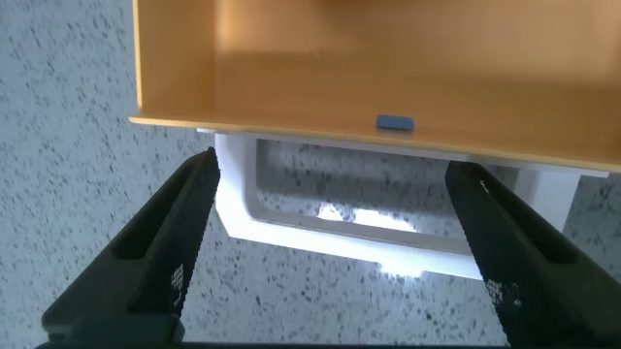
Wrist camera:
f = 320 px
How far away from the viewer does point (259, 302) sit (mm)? 209 mm
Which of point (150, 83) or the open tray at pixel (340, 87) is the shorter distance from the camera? point (150, 83)
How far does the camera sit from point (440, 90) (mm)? 136 mm
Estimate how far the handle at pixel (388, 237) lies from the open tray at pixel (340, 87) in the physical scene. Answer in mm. 71 mm
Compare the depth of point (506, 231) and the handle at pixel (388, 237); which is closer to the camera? point (506, 231)
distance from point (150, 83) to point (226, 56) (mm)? 43 mm
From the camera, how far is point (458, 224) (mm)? 169 mm
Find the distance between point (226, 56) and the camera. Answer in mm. 151 mm
